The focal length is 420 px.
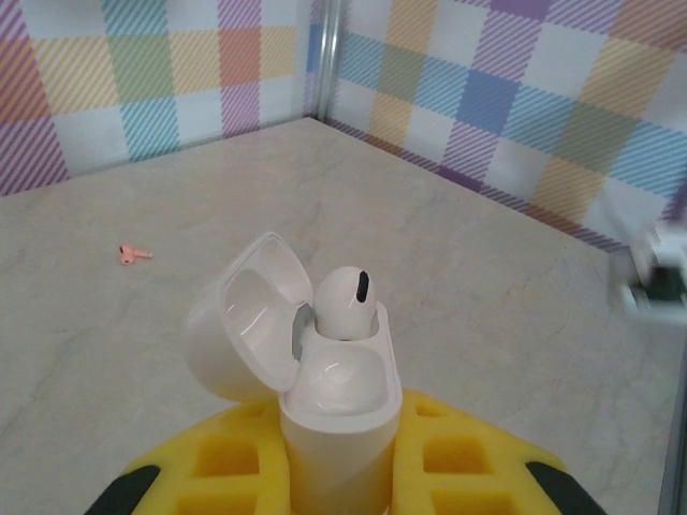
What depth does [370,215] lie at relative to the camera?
1.944 ft

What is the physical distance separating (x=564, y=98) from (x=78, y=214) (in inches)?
27.30

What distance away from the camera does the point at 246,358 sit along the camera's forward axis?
0.209ft

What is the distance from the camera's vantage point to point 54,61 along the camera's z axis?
501 mm

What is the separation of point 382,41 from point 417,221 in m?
0.399

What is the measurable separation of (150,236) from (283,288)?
43.3 cm

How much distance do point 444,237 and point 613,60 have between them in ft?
1.122

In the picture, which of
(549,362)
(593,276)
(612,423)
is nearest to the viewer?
(612,423)

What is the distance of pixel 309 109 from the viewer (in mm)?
906

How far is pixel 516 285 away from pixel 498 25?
0.423 meters

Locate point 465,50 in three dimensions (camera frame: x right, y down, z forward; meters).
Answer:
(0.213, -0.346, 0.696)

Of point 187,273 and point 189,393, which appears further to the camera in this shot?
point 187,273

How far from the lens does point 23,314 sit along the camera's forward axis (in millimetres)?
373

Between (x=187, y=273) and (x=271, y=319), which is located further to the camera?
(x=187, y=273)

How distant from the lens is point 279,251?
0.106m

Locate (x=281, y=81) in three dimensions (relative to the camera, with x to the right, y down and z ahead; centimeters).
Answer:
(-10.7, -34.1, 80.4)

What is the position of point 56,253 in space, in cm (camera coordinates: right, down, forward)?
(-29.7, -0.5, 44.1)

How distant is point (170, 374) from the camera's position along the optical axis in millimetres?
346

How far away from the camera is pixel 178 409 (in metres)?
0.323

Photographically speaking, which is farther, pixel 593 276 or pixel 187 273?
pixel 593 276

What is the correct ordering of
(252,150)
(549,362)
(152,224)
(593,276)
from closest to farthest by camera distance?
(549,362) → (152,224) → (593,276) → (252,150)

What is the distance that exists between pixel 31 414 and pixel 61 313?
10.3 centimetres

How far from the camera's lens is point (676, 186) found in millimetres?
589
